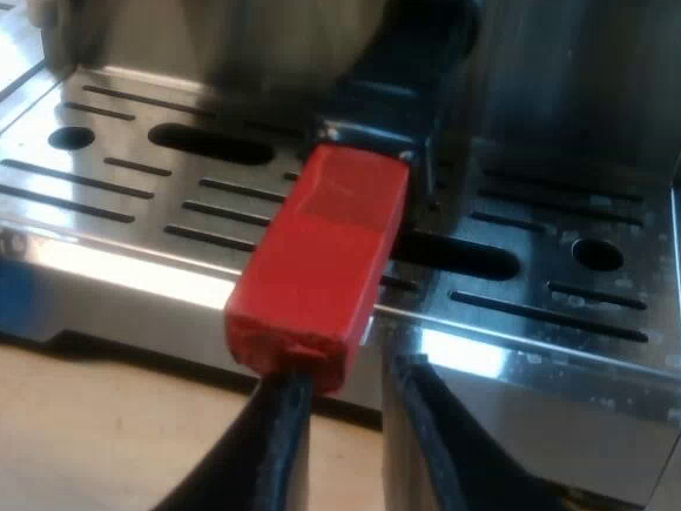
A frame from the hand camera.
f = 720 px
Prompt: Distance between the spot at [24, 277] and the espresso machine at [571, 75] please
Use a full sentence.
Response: As the crow flies, the spot at [24, 277] to the espresso machine at [571, 75] is 8.8 inches.

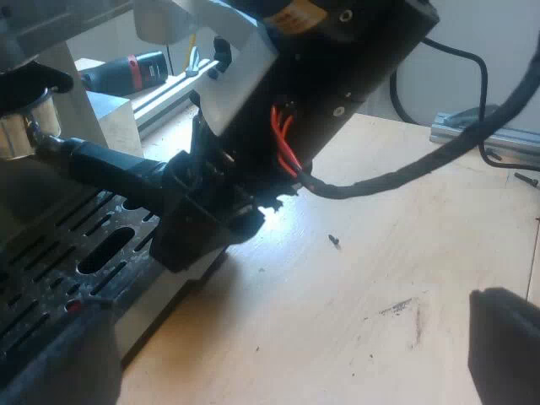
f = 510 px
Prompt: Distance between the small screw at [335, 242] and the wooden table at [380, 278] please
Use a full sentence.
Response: As the crow flies, the small screw at [335, 242] to the wooden table at [380, 278] is 2.3 inches.

